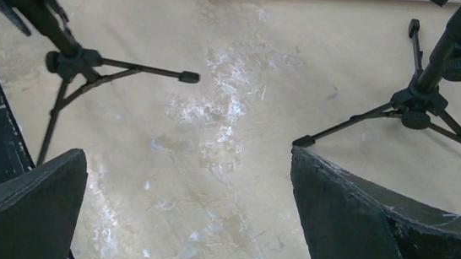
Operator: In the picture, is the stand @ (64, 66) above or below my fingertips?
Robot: In the picture, the stand @ (64, 66) is above the fingertips.
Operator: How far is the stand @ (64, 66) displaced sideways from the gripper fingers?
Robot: Something like 11.4 cm to the left.
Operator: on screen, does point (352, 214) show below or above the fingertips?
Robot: In the picture, point (352, 214) is below the fingertips.
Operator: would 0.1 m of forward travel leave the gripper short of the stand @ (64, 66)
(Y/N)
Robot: Y
